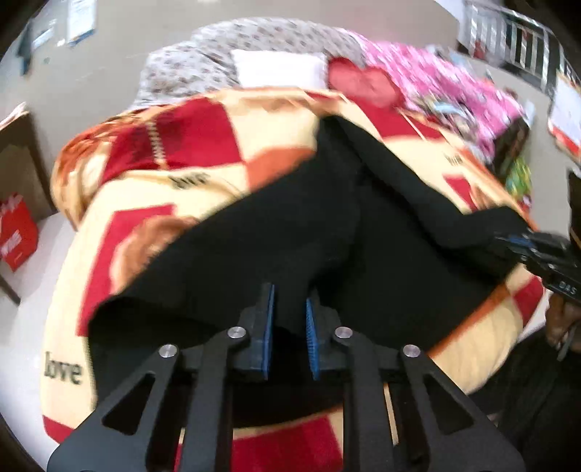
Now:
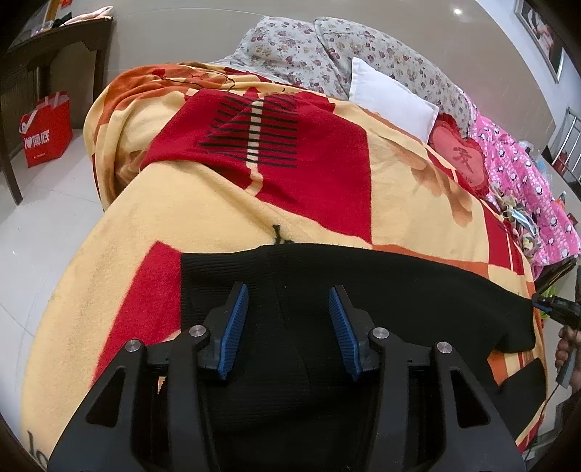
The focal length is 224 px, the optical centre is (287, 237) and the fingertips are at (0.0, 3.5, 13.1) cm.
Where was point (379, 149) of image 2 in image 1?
[236, 109]
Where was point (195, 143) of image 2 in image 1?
[124, 163]
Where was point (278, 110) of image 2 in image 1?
[163, 121]
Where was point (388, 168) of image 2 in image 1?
[246, 116]
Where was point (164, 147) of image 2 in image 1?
[107, 174]
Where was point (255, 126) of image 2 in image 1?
[154, 137]
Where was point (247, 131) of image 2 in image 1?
[149, 142]
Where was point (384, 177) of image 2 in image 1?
[245, 122]
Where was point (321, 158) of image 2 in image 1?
[198, 133]
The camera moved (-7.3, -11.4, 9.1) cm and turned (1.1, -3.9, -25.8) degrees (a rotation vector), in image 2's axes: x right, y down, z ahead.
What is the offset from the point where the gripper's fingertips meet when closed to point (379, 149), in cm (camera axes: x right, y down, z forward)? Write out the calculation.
Same point in image 1: (236, 109)
Lens distortion: too large to triangulate
Depth ≈ 23.1 cm
Right of the camera ≈ 10.7 cm
Down from the camera ≈ -10.2 cm
Offset = (right, down, depth) - fingertips = (10.7, -10.2, 23.1) - (0.0, 3.5, 13.1) = (10.7, -13.7, 10.0) cm
Is that point where the fingertips would close? no
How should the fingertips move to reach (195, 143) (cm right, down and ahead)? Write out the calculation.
Same point in image 1: (124, 163)
Lens distortion: too large to triangulate
Depth ≈ 19.8 cm
Right of the camera ≈ -9.3 cm
Down from the camera ≈ -9.5 cm
Offset = (right, down, depth) - fingertips = (-9.3, -9.5, 19.8) - (0.0, 3.5, 13.1) = (-9.3, -13.0, 6.7) cm
Is that point where the fingertips would close? no
